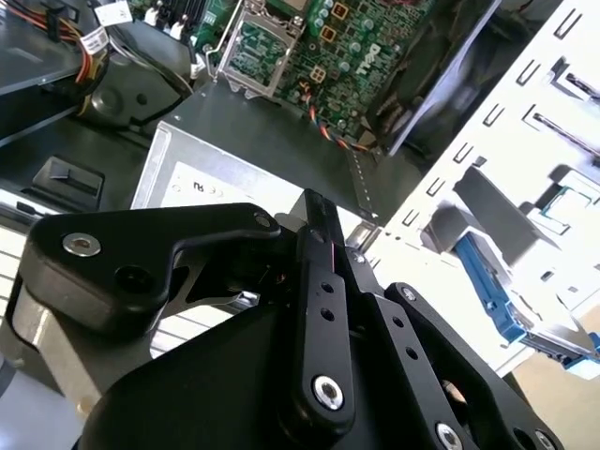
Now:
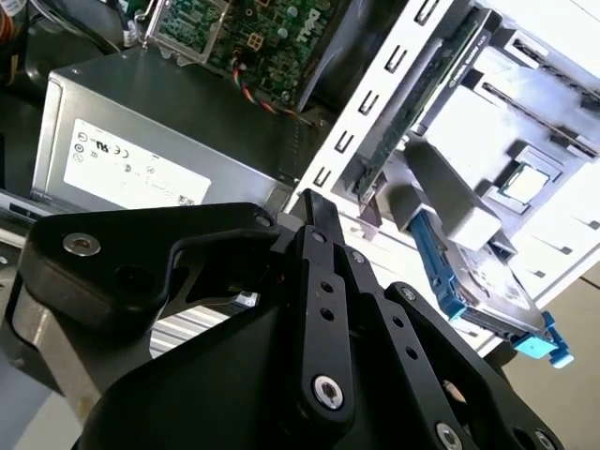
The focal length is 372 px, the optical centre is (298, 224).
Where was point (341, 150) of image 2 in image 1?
[432, 194]
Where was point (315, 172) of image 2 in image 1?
[405, 213]
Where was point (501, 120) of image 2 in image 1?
[547, 147]
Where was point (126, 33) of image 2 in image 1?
[193, 66]
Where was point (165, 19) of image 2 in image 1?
[233, 53]
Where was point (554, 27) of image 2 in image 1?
out of view
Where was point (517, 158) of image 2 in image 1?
[560, 183]
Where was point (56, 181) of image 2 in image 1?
hidden
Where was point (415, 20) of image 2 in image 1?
[517, 82]
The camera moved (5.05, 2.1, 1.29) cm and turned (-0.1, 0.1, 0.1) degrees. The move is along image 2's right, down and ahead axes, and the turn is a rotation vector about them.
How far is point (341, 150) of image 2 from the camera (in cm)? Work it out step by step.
Match in image 1: (432, 194)
Lens distortion: small
Without the rotation = (432, 194) rotated by (0.1, -0.1, -0.1) degrees = (431, 193)
Disparity in x = 431 − 341 = 90 px
Pixels from centre = 431 − 298 = 133 px
Depth = (focal length × move right − pixels from centre × move ahead) / disparity = (372 × 5.05 − 133 × 1.29) / 90 = (1878.6 − 171.57) / 90 = 1707.03 / 90 = 19.0 cm
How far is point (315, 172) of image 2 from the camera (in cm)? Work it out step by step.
Match in image 1: (405, 213)
Lens distortion: small
Without the rotation = (405, 213) rotated by (0.1, -0.1, -0.1) degrees = (404, 212)
Disparity in x = 404 − 315 = 89 px
Pixels from centre = 404 − 298 = 106 px
Depth = (focal length × move right − pixels from centre × move ahead) / disparity = (372 × 5.05 − 106 × 1.29) / 89 = (1878.6 − 136.74) / 89 = 1741.86 / 89 = 19.6 cm
